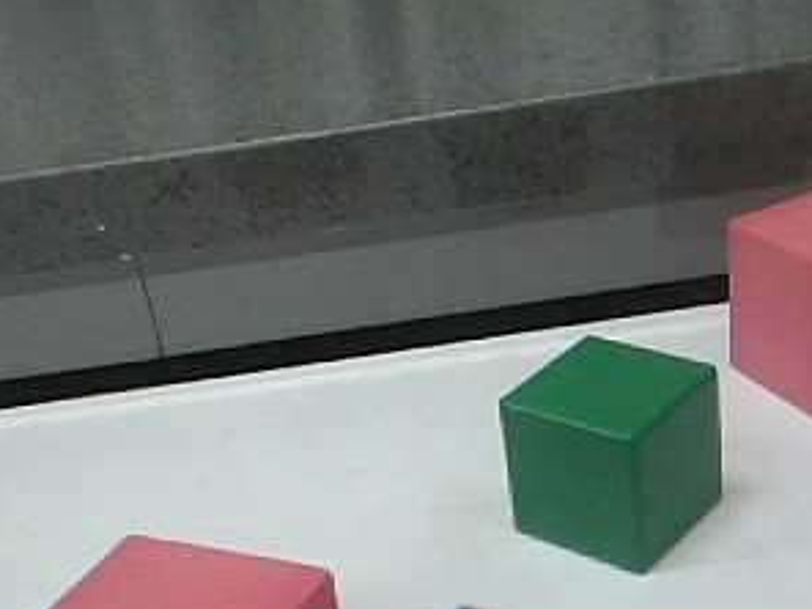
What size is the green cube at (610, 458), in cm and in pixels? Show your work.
Actual span: about 6.9 cm
Edges: (610, 341), (610, 560)
Span in the image = 560 - 341 = 219 px
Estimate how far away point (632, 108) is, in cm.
50.1
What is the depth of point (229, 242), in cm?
52.5
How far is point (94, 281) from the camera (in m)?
0.533
